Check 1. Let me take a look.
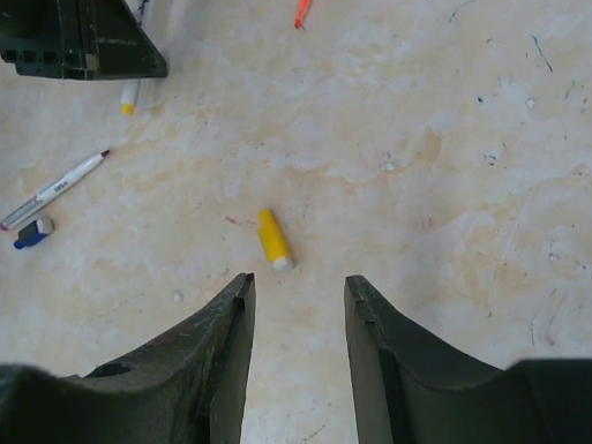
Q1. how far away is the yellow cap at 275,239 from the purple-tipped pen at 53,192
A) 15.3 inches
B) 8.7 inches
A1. B

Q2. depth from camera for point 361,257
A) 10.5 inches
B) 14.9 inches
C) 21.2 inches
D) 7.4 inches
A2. A

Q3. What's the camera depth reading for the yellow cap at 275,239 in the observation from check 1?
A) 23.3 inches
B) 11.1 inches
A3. B

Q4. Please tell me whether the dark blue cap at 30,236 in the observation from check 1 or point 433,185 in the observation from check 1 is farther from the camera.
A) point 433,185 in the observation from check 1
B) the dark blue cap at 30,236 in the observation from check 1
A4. B

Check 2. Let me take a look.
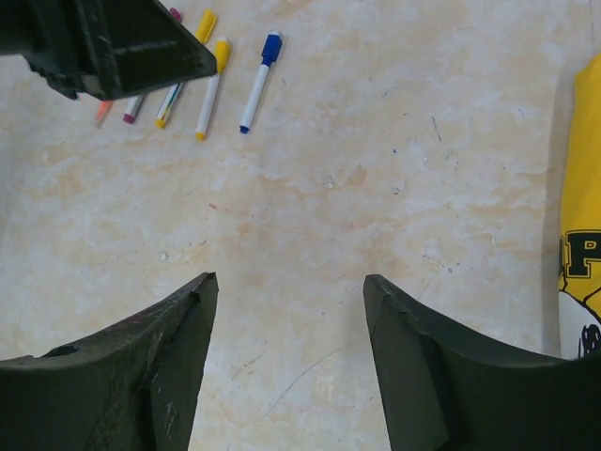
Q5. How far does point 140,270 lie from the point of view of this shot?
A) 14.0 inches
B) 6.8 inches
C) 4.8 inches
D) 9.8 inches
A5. A

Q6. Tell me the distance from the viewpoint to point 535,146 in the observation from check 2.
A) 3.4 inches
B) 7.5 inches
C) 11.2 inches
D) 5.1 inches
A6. C

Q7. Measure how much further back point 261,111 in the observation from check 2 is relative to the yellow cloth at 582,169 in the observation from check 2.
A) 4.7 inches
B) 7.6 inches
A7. A

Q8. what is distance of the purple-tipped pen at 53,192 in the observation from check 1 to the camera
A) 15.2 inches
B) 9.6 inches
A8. A

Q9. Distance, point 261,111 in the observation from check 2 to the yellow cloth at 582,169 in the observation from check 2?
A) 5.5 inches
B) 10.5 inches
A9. B

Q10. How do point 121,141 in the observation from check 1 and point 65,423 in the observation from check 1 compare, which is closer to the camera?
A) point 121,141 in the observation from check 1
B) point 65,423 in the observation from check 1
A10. B

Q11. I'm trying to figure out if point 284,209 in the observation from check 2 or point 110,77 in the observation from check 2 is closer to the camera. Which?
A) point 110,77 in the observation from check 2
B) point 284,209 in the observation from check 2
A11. A

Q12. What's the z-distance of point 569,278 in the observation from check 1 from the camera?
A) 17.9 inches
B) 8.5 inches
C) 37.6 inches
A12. B

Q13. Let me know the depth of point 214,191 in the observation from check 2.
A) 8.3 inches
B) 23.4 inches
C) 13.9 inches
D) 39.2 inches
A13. C

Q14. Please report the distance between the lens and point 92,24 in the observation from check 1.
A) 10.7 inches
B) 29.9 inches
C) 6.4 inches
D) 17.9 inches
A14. A

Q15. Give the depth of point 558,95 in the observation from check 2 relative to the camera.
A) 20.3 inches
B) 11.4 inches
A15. B

